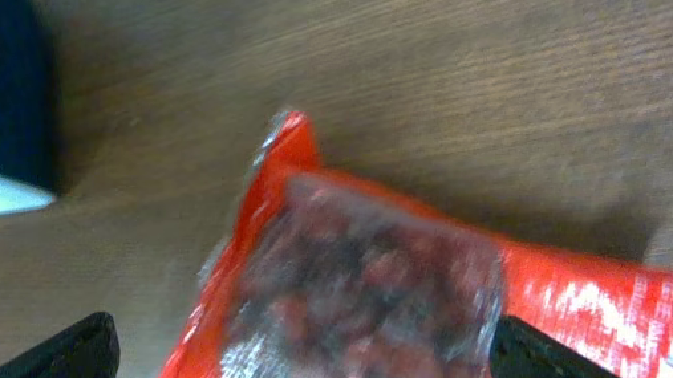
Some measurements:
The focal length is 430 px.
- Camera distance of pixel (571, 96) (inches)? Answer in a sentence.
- The distance between the lens and pixel (571, 96) is 5.8in.
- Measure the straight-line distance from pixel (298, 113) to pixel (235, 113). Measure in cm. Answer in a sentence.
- Between pixel (298, 113) and pixel (235, 113), the distance is 2.9cm.
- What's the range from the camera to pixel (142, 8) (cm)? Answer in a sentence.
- Pixel (142, 8) sits 20.4cm from the camera.
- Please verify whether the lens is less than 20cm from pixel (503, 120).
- yes
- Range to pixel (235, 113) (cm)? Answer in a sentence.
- Pixel (235, 113) lies at roughly 18.3cm from the camera.
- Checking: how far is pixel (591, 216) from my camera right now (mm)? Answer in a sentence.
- Pixel (591, 216) sits 143mm from the camera.
